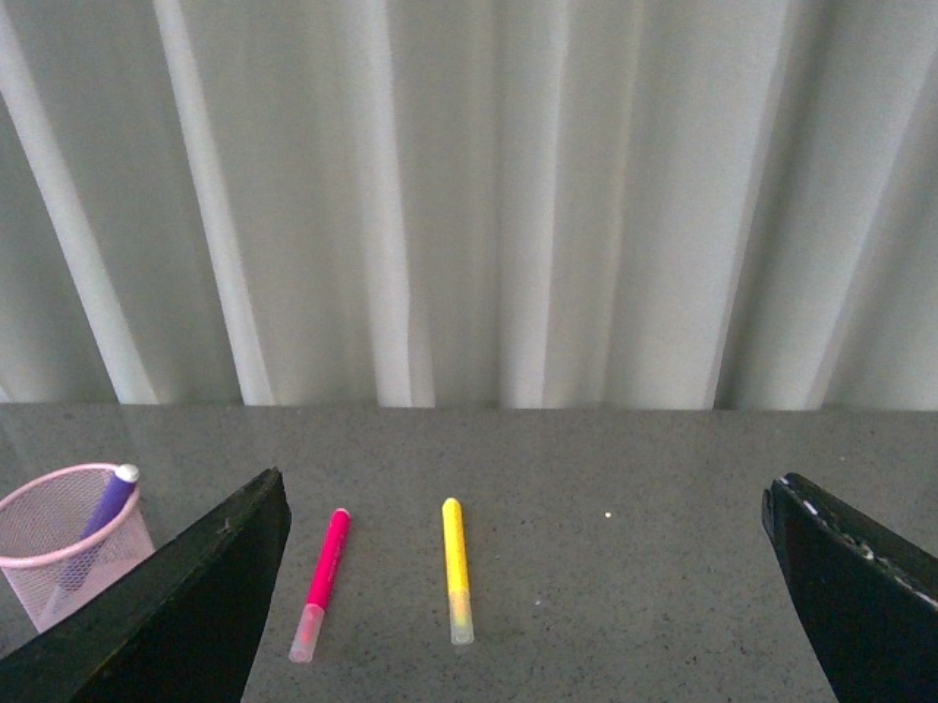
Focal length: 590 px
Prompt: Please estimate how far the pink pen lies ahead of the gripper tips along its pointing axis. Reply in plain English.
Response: Something like 20.6 cm.

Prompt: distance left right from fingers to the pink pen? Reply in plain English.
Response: 11.7 cm to the left, more or less.

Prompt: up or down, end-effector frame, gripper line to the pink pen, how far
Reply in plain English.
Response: A correction of 28.8 cm down.

